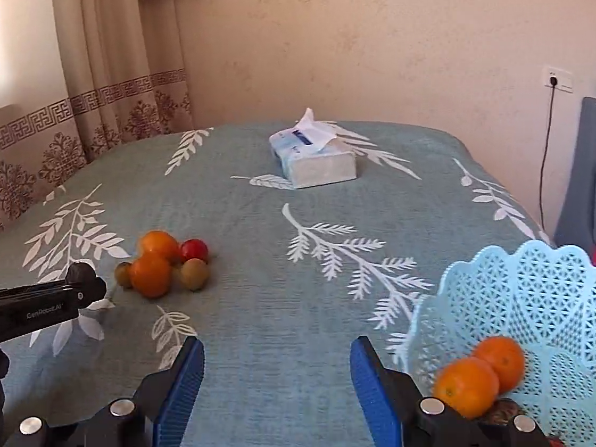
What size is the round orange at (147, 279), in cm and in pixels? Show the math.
Physical span ≈ 3.8 cm
Endpoints: (138, 291), (164, 258)
Apparent span = √((164 − 138)² + (291 − 258)²) = 42 px
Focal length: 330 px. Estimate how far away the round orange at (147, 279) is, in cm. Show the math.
Distance from the camera = focal length × physical span ÷ apparent span = 330 × 3.8 ÷ 42 = 29.9 cm
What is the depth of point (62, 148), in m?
0.600
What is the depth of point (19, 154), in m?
0.527
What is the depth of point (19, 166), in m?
0.537
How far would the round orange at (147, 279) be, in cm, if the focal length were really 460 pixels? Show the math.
Distance from the camera = focal length × physical span ÷ apparent span = 460 × 3.8 ÷ 42 = 41.6 cm
